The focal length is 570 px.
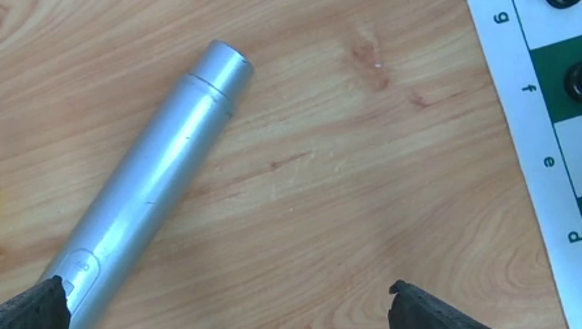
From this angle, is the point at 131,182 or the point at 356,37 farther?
the point at 356,37

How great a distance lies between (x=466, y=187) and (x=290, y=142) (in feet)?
0.286

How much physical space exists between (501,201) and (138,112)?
182mm

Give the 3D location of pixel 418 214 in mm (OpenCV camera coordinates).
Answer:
(61, 25, 278)

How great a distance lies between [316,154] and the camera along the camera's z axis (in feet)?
0.919

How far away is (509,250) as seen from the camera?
0.910ft

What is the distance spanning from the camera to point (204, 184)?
276 millimetres

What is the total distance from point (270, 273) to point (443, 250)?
83mm

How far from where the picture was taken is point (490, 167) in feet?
0.927

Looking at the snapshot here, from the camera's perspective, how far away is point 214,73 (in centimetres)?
25.6

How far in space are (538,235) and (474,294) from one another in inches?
1.62

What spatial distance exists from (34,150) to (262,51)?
0.125 m

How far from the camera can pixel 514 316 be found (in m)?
0.273

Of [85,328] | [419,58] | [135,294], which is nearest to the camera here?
[85,328]

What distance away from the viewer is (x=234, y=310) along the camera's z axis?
26.9 cm

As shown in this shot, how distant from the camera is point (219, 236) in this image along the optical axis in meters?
0.273

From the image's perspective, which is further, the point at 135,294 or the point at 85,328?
the point at 135,294

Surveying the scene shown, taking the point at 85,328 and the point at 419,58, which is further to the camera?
the point at 419,58

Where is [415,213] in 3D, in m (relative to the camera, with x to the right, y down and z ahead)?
(0.059, 0.024, 0.278)

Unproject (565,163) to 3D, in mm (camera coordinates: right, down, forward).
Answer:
(129, 1, 283)

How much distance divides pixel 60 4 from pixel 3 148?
0.258 feet

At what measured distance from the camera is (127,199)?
244 mm

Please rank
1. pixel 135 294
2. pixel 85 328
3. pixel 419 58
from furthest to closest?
pixel 419 58
pixel 135 294
pixel 85 328
